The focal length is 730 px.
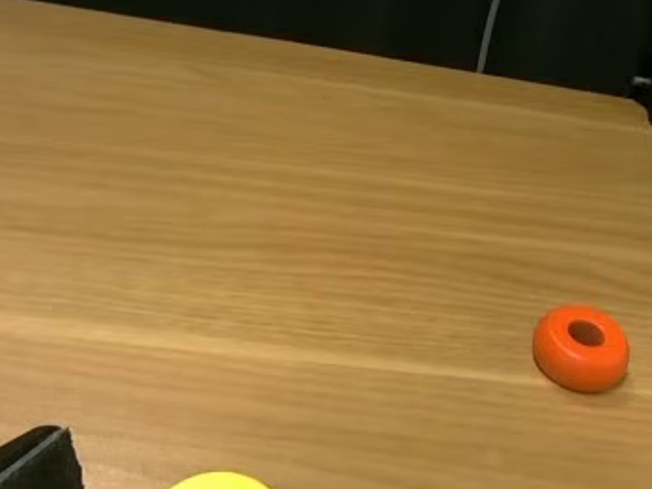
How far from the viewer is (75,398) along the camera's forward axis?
288 millimetres

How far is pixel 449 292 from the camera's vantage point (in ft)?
1.187

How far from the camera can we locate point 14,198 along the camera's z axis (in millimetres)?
384

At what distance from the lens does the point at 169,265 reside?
13.99 inches

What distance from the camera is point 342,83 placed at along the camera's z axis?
0.547 m

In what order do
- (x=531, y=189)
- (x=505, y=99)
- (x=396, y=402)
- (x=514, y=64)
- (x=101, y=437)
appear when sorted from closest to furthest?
(x=101, y=437)
(x=396, y=402)
(x=531, y=189)
(x=505, y=99)
(x=514, y=64)

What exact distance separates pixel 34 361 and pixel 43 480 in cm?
23.8

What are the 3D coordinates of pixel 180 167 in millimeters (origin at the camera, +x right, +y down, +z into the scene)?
(-81, -44, 427)

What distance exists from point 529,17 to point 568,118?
0.503 feet

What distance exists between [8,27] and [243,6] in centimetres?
20.7

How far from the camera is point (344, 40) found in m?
0.683

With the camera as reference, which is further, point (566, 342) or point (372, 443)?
point (566, 342)

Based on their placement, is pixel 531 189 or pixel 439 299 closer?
pixel 439 299

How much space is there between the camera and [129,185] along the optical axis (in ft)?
1.329

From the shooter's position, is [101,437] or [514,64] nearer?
[101,437]

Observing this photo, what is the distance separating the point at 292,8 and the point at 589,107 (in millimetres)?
283

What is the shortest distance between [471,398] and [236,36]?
393mm

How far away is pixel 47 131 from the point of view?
0.439m

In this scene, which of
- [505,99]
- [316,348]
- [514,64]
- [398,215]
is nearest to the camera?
[316,348]

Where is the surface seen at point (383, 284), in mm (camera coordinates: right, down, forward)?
(29, 20, 362)

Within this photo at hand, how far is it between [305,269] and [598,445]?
0.519ft

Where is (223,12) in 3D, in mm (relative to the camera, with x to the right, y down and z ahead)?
(-93, -214, 681)

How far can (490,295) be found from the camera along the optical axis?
36.4 centimetres
